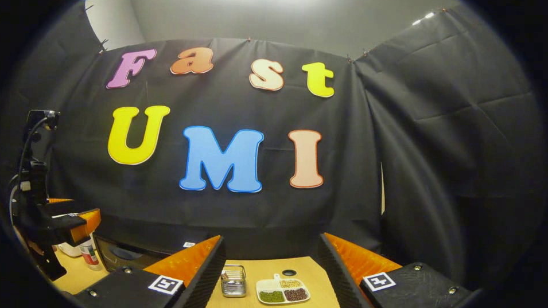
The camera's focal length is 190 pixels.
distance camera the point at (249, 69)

874 millimetres

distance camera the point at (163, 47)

801 millimetres

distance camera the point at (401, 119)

758 millimetres

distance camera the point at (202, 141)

726 millimetres

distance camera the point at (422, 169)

610 millimetres

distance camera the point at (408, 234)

562 millimetres

